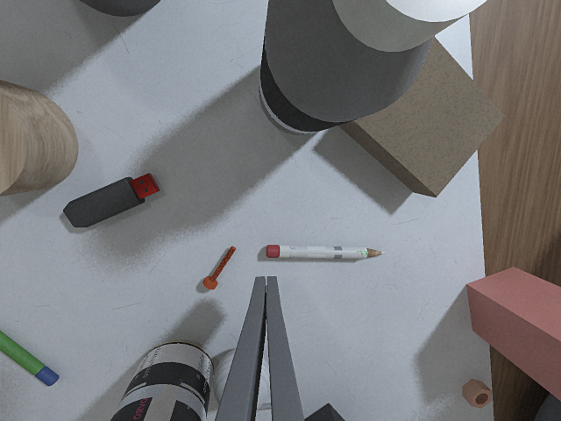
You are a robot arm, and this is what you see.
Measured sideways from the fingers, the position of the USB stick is 9.2 cm left.
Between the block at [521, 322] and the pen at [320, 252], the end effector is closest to the pen.
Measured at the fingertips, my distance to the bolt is 5.1 cm.
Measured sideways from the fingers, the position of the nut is 18.0 cm right.
